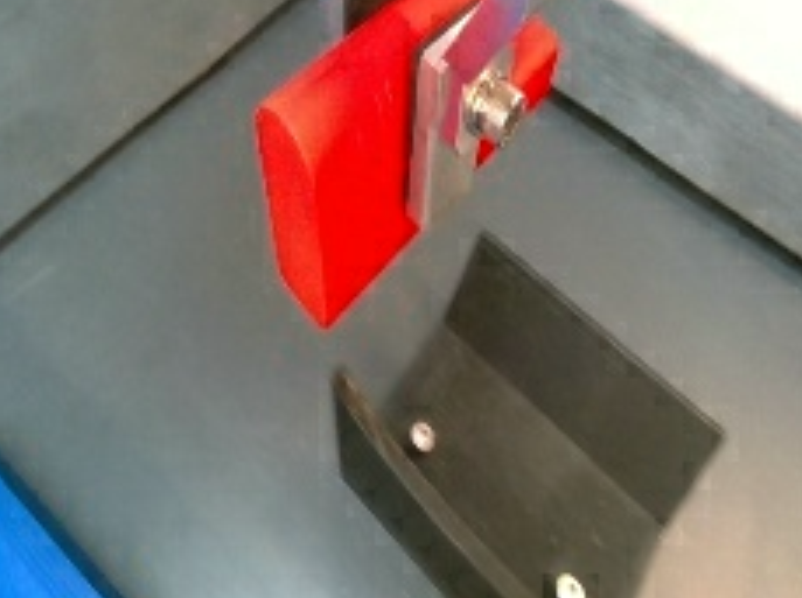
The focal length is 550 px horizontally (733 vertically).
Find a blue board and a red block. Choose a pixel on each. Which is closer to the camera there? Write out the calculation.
Blue board: at (5, 589), depth ≈ 18.4 cm
Red block: at (334, 141), depth ≈ 11.8 cm
Compare the depths: 11.8 < 18.4
Closer to the camera: red block
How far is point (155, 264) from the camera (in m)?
0.303
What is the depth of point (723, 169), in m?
0.305
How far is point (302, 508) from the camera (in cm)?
24.5
